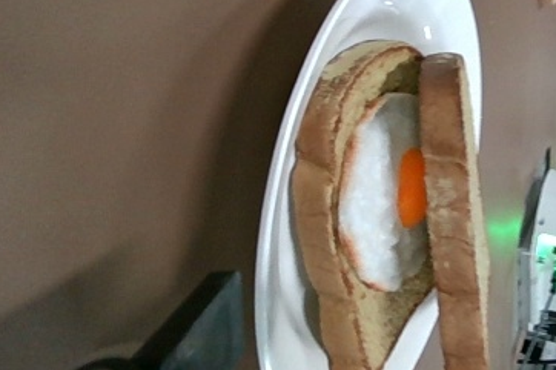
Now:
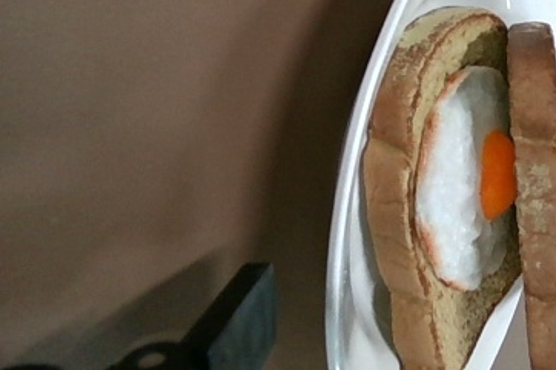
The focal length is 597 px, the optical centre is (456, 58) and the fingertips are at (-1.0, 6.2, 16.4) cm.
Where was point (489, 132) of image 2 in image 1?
[406, 151]
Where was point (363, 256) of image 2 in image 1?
[293, 263]
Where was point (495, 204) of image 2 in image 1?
[412, 214]
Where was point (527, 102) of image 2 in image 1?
[434, 124]
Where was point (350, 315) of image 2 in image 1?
[277, 314]
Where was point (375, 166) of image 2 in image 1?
[302, 184]
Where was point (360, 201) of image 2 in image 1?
[289, 215]
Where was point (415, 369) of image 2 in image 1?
[341, 362]
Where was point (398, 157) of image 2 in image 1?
[322, 175]
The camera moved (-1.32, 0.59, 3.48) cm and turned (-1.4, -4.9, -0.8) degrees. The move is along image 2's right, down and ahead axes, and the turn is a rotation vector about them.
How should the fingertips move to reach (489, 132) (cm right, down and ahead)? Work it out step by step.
Match in image 1: (406, 151)
Lens distortion: small
With the camera's turn undone = (406, 151) rotated by (1.4, 4.9, 0.8) degrees = (456, 135)
Disparity in x = 456 - 489 = -33 px
Pixels from centre = 456 - 456 = 0 px
Depth = (focal length · move right - pixels from centre · move ahead) / disparity = (597 · (-1.32) - 0 · 3.48) / (-33) = (-788.04 - 0) / (-33) = -788.04 / (-33) = 23.9 cm
Right of the camera = (x - centre x) · depth / focal length = (489 - 456) · 23.9 / 597 = 1.3 cm
Down from the camera = (y - centre y) · depth / focal length = (132 - 58) · 23.9 / 597 = 3.0 cm
From the fingertips = (right, down, depth) - fingertips = (1.3, 3.0, 23.9) - (-1.0, 6.2, 16.4) = (2.3, -3.2, 7.5) cm
If I closed now, would that point be between the fingertips? no
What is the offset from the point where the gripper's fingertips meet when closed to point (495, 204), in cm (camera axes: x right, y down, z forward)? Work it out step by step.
Match in image 1: (412, 214)
Lens distortion: small
With the camera's turn undone = (412, 214) rotated by (1.4, 4.9, 0.8) degrees = (461, 198)
Disparity in x = 461 - 495 = -34 px
Pixels from centre = 461 - 456 = 5 px
Depth = (focal length · move right - pixels from centre · move ahead) / disparity = (597 · (-1.32) - 5 · 3.48) / (-34) = (-788.04 - 17.4) / (-34) = -805.44 / (-34) = 23.7 cm
Right of the camera = (x - centre x) · depth / focal length = (495 - 456) · 23.7 / 597 = 1.5 cm
Down from the camera = (y - centre y) · depth / focal length = (204 - 58) · 23.7 / 597 = 5.8 cm
From the fingertips = (right, down, depth) - fingertips = (1.5, 5.8, 23.7) - (-1.0, 6.2, 16.4) = (2.5, -0.4, 7.3) cm
If I closed now, would that point be between the fingertips? no
